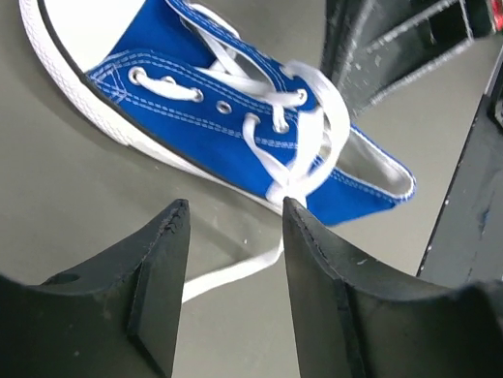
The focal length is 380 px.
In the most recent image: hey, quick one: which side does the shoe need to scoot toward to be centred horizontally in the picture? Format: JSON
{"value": "right"}
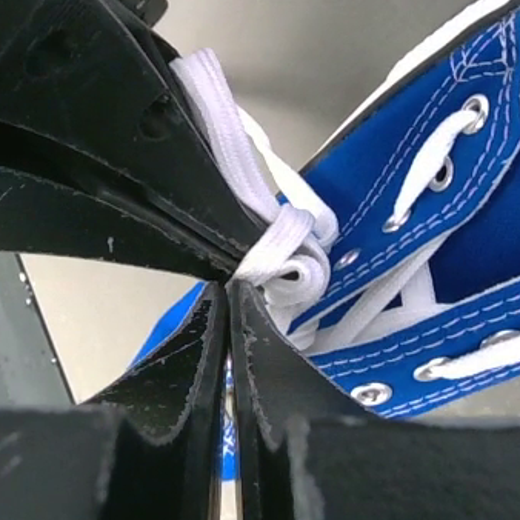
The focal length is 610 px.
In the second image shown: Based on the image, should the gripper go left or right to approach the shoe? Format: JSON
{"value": "right"}
